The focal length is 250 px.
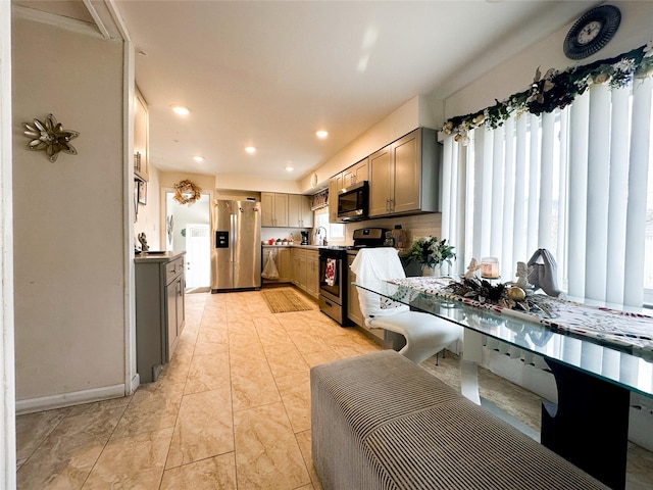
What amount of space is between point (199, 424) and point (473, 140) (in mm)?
2895

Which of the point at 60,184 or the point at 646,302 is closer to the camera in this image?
the point at 646,302

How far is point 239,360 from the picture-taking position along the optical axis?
7.31ft

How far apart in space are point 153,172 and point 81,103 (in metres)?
3.52

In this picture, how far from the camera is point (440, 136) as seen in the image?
2.44 m

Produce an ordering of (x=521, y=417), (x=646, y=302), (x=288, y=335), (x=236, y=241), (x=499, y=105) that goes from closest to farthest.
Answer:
(x=646, y=302)
(x=521, y=417)
(x=499, y=105)
(x=288, y=335)
(x=236, y=241)

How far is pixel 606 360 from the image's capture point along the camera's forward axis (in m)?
0.70

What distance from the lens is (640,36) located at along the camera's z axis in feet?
4.19

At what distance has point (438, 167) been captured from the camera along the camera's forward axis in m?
2.47

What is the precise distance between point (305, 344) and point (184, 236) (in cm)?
613

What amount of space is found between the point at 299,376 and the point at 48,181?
2127mm

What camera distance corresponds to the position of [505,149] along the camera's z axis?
6.34 feet

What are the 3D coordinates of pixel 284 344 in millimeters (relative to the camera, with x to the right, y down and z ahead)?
(-434, 1019, 2566)

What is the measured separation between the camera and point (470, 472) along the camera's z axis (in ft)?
2.02

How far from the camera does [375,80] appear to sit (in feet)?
7.13

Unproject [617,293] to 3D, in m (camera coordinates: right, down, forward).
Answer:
(1.58, 0.26, 1.36)

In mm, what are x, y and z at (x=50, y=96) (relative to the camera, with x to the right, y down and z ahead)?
(-1711, -920, 1554)

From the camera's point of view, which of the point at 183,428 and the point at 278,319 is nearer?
the point at 183,428

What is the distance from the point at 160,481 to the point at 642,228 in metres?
2.64

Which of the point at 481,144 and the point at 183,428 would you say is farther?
the point at 481,144

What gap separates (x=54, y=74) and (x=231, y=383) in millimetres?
2348

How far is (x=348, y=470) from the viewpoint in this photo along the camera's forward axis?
84 cm

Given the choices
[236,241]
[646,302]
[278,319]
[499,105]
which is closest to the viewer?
[646,302]
